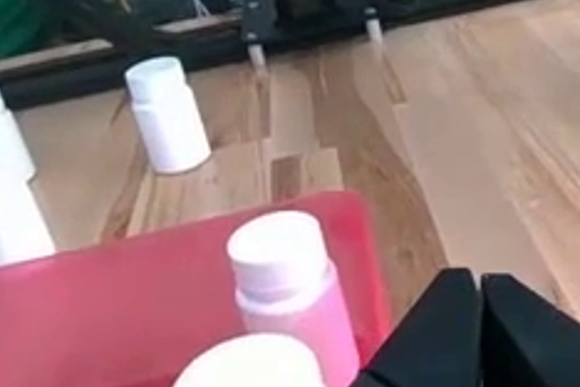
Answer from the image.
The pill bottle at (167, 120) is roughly 43 mm across.
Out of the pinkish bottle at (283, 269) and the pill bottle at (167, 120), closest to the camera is the pinkish bottle.
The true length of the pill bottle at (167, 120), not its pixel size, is 79 mm.
